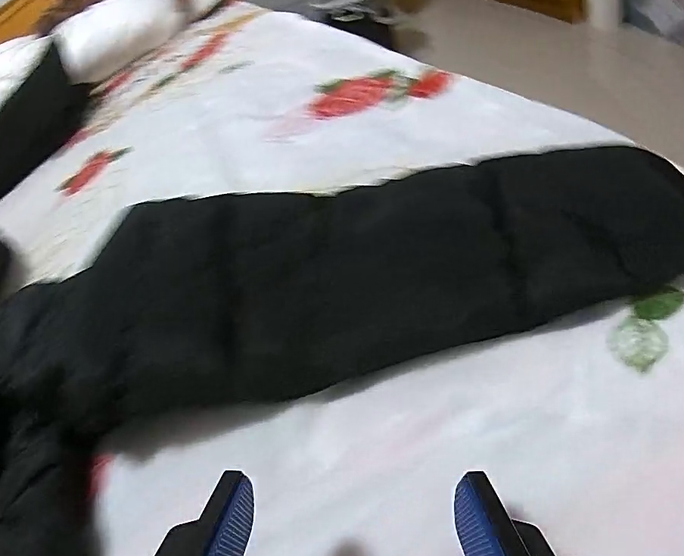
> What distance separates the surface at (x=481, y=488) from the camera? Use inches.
3.8in.
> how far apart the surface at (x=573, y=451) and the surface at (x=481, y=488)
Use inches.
2.5in.
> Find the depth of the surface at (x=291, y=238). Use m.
0.254m.
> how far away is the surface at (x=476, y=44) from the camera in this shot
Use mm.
1393mm.
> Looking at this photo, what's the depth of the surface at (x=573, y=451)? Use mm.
138mm.
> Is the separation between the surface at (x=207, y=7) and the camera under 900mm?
No.
